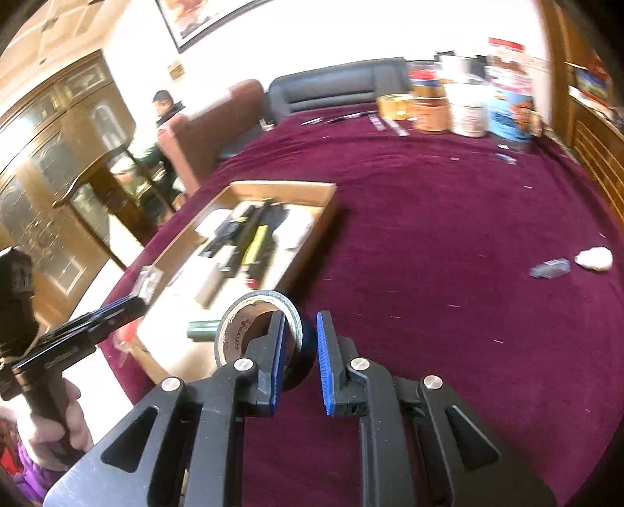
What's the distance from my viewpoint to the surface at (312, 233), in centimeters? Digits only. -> 26.1
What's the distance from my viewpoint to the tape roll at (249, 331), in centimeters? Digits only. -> 13.9
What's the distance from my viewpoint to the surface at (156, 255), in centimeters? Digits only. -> 38.8
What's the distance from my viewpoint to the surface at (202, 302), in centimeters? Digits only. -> 26.3
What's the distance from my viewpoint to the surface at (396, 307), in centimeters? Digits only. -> 20.3
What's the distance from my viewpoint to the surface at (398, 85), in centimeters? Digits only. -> 107.1
